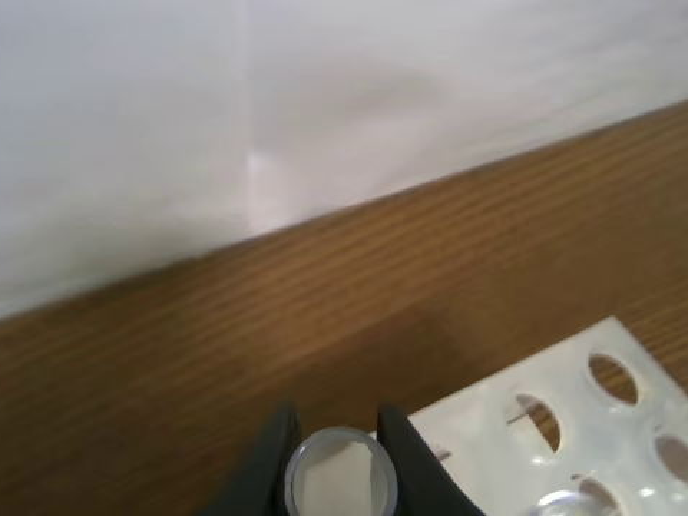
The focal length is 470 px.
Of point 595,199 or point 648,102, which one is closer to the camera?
point 595,199

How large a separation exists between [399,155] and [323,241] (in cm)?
6.9

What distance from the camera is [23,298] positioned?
22.5cm

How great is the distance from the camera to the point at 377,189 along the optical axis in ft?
0.96

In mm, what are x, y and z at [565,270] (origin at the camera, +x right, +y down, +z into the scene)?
(131, 7, 276)

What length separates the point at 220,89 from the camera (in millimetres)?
196

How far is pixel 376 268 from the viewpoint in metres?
0.27

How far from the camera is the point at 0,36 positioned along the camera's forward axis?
14.7 cm

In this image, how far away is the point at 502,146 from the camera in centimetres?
32.5

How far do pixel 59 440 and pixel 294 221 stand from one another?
6.25 inches

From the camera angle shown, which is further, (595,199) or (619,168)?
(619,168)

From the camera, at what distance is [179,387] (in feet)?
0.69

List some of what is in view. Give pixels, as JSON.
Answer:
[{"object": "test tube", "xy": [338, 478]}]

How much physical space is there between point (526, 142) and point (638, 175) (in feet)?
0.28

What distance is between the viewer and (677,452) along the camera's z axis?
0.12m

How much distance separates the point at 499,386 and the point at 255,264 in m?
0.16

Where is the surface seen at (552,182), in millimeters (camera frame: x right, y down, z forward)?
(145, -52, 324)

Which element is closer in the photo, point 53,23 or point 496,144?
point 53,23
